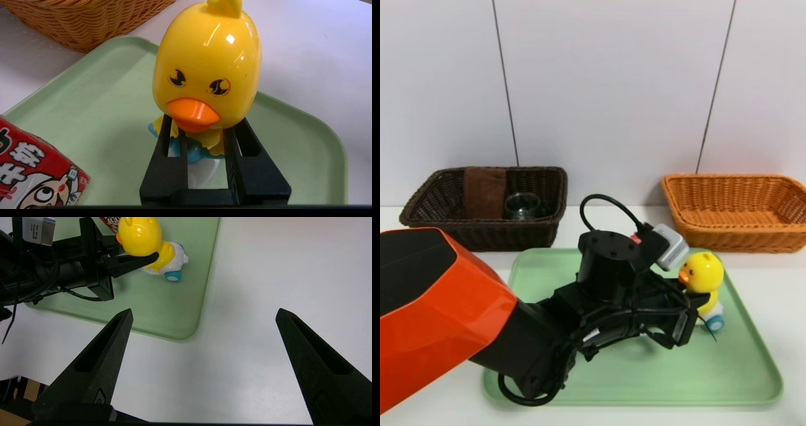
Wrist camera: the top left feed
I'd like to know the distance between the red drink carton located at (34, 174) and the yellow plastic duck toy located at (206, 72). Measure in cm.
about 9.8 cm
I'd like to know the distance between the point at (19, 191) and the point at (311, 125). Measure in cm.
about 23.0 cm
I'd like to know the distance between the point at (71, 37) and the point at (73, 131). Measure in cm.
about 9.8 cm
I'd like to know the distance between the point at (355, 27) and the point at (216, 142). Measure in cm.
about 39.1 cm
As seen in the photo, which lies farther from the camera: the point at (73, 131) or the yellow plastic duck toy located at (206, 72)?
the point at (73, 131)
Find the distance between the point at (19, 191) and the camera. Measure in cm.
about 8.7 cm
